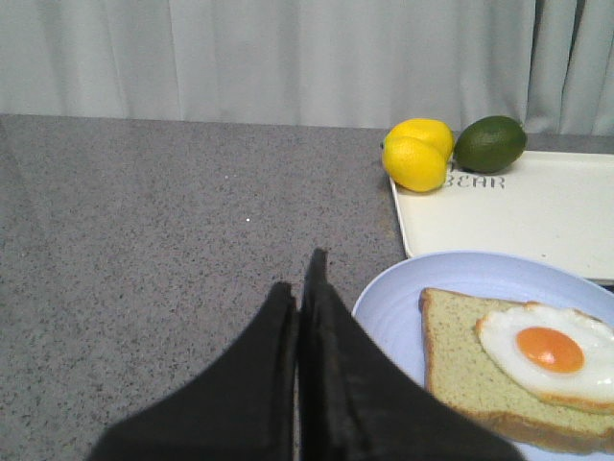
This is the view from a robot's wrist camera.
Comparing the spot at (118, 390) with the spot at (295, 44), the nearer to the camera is the spot at (118, 390).
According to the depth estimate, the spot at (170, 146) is 643 mm from the camera.
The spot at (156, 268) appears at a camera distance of 422 mm.
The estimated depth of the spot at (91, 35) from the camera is 661 mm.
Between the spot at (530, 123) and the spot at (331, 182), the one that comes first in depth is the spot at (331, 182).
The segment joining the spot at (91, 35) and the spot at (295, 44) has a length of 283 mm.
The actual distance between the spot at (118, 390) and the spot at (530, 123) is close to 655 mm.
